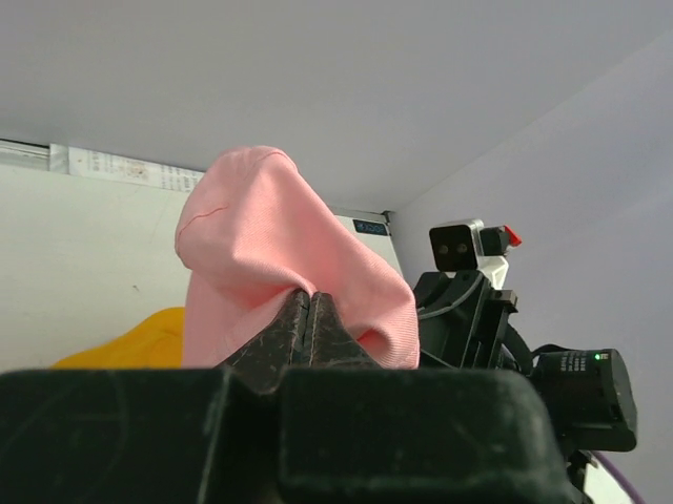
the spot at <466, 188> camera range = 92 centimeters
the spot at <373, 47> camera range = 57 centimeters
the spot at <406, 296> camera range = 15 centimeters
